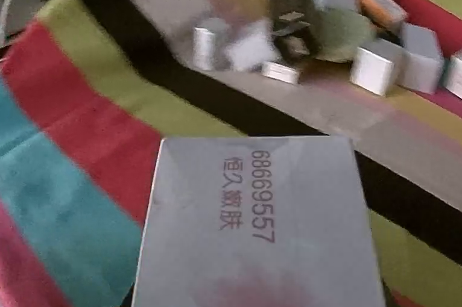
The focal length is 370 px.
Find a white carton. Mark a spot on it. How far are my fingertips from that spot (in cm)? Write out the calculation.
Where the fingertips would meet: pixel (260, 289), depth ~ 12.9 cm
White carton: pixel (263, 280), depth ~ 9.9 cm
Ahead = object depth - fingertip depth = 9.9 - 12.9 = -3.0 cm
Right of the fingertips ~ 0.1 cm
Down from the fingertips ~ -1.1 cm
Distance = sqrt(ahead**2 + right**2 + down**2) = sqrt((-3.0)**2 + 0.1**2 + (-1.1)**2) = 3.2 cm
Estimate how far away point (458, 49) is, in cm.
39.5
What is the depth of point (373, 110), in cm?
31.9
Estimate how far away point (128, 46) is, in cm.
34.7
